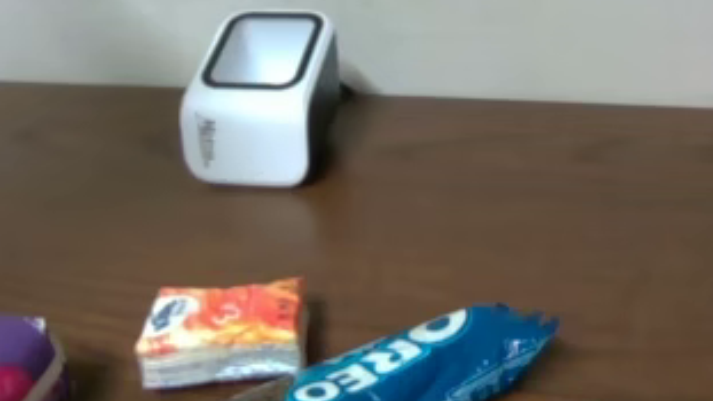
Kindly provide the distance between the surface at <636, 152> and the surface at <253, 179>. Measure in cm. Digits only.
26.7
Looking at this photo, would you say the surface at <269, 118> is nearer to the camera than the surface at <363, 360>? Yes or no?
No
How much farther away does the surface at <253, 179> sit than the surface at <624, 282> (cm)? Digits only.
12.2
